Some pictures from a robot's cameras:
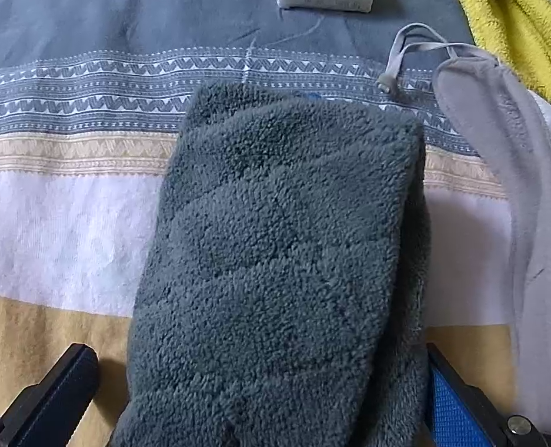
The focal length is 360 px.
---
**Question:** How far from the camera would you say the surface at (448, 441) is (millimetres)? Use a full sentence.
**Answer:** Seen from the camera, the surface at (448, 441) lies at a depth of 74 mm.

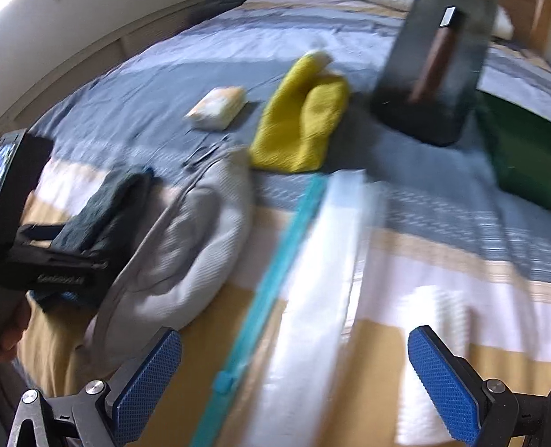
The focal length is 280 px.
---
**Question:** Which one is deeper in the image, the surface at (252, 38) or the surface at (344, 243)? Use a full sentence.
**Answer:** In this photo, of the surface at (344, 243) and the surface at (252, 38), the more distant one is the surface at (252, 38).

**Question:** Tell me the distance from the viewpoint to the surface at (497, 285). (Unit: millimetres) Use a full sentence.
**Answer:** Measured from the camera, the surface at (497, 285) is 194 mm away.

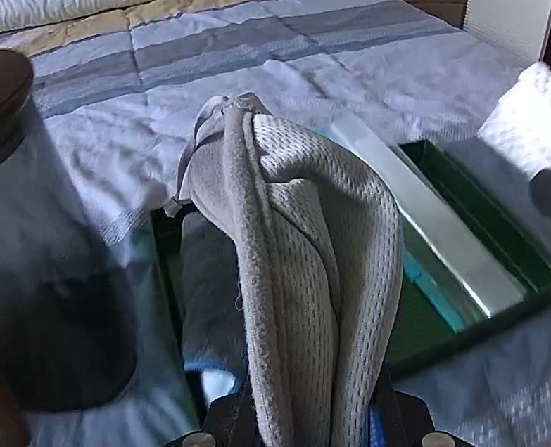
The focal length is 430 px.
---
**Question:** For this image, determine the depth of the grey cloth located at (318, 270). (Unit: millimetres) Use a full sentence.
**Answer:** The camera is separated from the grey cloth located at (318, 270) by 106 mm.

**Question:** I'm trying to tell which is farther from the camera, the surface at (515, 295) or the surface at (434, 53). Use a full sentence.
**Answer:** Comparing the surface at (434, 53) and the surface at (515, 295), the more distant object is the surface at (434, 53).

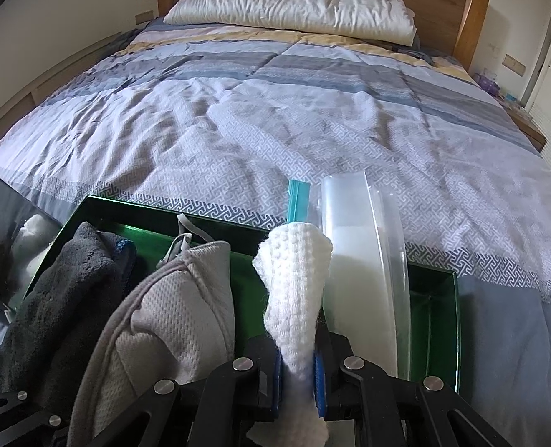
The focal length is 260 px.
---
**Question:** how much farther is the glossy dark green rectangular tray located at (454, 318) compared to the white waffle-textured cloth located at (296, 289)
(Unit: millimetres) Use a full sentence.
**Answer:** The glossy dark green rectangular tray located at (454, 318) is more remote from the camera than the white waffle-textured cloth located at (296, 289) by 24 mm.

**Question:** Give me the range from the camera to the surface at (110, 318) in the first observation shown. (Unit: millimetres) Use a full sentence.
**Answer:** The camera sees the surface at (110, 318) in the first observation shown at a depth of 116 mm.

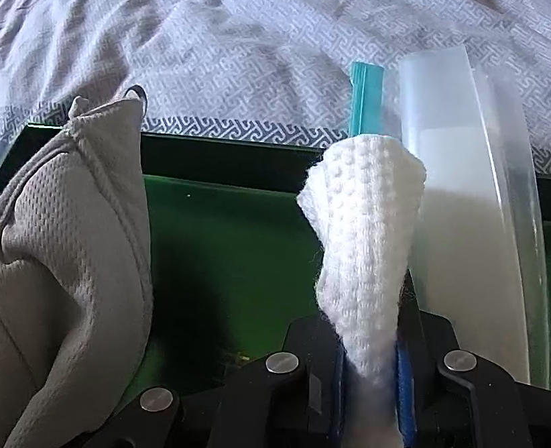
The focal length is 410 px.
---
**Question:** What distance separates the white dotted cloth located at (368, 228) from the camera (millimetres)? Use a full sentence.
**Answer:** The estimated depth of the white dotted cloth located at (368, 228) from the camera is 100 mm.

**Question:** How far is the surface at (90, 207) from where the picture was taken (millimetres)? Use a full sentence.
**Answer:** The surface at (90, 207) has a depth from the camera of 111 mm.

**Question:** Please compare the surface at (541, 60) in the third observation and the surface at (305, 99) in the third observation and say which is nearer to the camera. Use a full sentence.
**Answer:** Comparing how far the surface at (541, 60) in the third observation and the surface at (305, 99) in the third observation are from the camera, the nearer is the surface at (305, 99) in the third observation.

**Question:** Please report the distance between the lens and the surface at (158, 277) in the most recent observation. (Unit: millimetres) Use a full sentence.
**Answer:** The surface at (158, 277) in the most recent observation lies at roughly 182 mm from the camera.

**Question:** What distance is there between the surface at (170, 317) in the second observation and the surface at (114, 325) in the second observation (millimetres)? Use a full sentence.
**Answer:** The estimated distance from the surface at (114, 325) in the second observation to the surface at (170, 317) in the second observation is 49 mm.

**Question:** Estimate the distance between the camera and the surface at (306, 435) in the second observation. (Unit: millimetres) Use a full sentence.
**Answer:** The distance between the lens and the surface at (306, 435) in the second observation is 144 mm.

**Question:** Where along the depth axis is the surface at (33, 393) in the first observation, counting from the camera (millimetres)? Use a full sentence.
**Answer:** The estimated depth of the surface at (33, 393) in the first observation from the camera is 70 mm.

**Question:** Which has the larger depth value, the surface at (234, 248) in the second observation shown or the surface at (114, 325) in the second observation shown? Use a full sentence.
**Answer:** From the camera's viewpoint, the farther of the surface at (234, 248) in the second observation shown and the surface at (114, 325) in the second observation shown is the surface at (234, 248) in the second observation shown.

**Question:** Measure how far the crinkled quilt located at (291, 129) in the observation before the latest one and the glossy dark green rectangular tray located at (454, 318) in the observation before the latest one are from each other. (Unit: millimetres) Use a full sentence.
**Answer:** Taking depth into account, the crinkled quilt located at (291, 129) in the observation before the latest one and the glossy dark green rectangular tray located at (454, 318) in the observation before the latest one are 248 mm apart.

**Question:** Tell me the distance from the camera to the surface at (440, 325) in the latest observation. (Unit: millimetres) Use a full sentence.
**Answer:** The depth at the surface at (440, 325) in the latest observation is 90 mm.

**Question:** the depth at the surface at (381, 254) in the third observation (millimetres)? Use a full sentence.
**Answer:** In camera coordinates, the surface at (381, 254) in the third observation has a depth of 112 mm.

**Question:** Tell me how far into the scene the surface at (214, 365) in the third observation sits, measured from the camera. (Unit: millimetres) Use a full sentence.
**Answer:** The surface at (214, 365) in the third observation is at a depth of 255 mm.

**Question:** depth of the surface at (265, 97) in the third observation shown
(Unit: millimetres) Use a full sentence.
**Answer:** The depth at the surface at (265, 97) in the third observation shown is 599 mm.

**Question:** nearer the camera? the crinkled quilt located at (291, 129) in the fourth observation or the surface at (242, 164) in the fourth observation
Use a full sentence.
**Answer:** Of the crinkled quilt located at (291, 129) in the fourth observation and the surface at (242, 164) in the fourth observation, the lower depth value goes to the surface at (242, 164) in the fourth observation.

